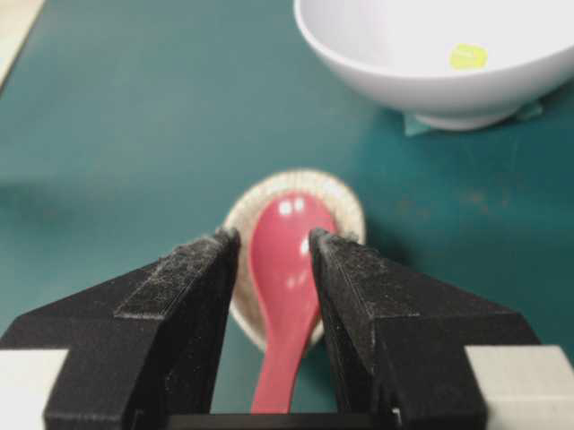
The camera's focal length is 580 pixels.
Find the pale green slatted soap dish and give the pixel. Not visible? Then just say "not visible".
not visible

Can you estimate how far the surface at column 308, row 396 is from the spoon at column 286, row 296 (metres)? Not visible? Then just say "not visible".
0.039

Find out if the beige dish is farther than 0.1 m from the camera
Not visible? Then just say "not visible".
Yes.

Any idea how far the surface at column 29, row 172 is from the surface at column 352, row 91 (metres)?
0.209

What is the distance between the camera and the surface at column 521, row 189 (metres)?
0.258

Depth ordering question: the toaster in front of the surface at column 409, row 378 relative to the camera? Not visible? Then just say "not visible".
not visible

